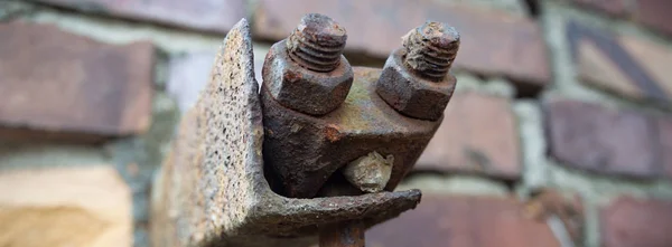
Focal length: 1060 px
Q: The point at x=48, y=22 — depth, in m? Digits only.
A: 0.804
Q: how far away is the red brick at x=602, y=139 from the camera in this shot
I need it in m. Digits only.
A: 1.047
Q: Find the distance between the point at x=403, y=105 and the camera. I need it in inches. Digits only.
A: 21.2
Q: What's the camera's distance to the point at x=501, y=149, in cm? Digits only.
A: 97.8
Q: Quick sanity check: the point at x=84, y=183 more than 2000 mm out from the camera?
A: No.
